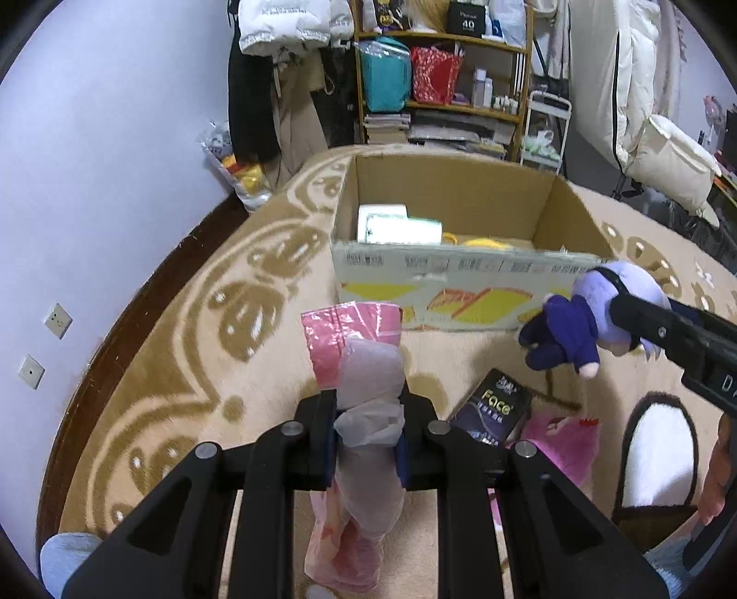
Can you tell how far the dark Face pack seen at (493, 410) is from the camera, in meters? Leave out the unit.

0.19

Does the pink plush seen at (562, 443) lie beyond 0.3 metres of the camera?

No.

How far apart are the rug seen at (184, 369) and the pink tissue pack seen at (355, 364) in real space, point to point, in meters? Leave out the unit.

0.25

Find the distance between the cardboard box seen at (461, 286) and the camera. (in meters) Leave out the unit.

0.21

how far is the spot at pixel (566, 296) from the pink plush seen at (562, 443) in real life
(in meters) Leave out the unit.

0.13

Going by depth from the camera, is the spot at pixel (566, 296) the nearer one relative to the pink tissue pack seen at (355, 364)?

No.

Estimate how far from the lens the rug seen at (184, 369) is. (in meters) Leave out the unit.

0.25

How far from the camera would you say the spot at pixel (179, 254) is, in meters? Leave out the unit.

1.00

